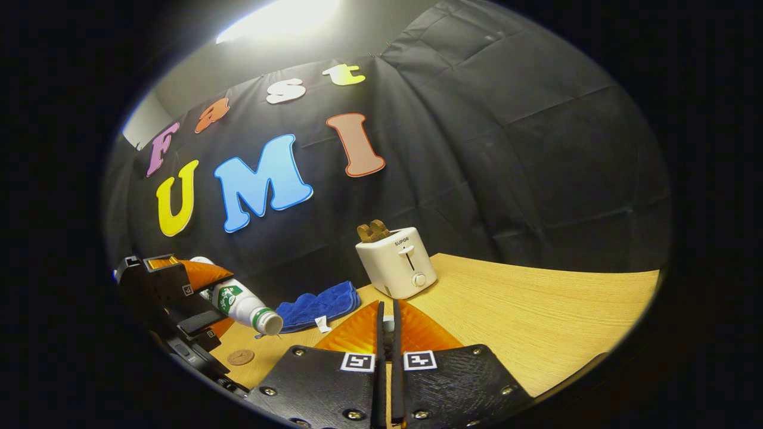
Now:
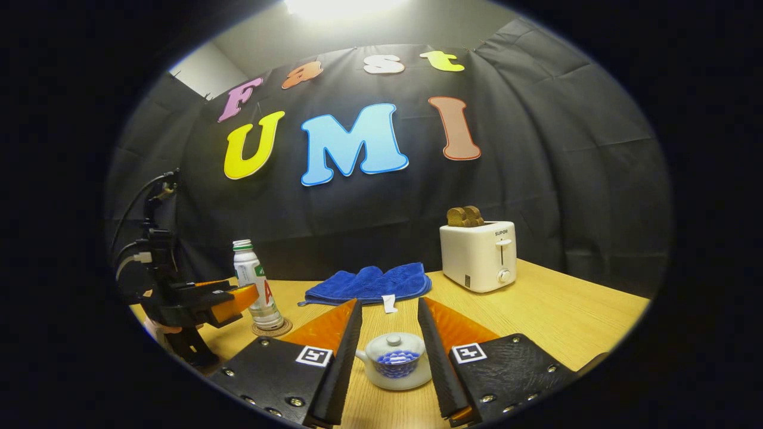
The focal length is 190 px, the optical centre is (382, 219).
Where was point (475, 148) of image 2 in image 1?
[378, 159]
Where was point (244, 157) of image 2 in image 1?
[173, 213]
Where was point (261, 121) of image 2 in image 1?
[180, 173]
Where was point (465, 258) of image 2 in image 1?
[378, 271]
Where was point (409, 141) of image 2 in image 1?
[312, 169]
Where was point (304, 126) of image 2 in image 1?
[216, 173]
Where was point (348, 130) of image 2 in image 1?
[254, 170]
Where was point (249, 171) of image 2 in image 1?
[180, 227]
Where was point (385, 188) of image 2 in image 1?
[298, 219]
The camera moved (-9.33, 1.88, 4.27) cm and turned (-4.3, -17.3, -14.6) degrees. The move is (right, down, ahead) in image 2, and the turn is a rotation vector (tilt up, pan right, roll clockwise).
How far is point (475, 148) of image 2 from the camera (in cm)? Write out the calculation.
Match in image 1: (378, 159)
Lens distortion: too large to triangulate
Depth ~ 62.8 cm
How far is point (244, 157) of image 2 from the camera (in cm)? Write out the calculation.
Match in image 1: (173, 213)
Lens distortion: too large to triangulate
Depth ~ 61.2 cm
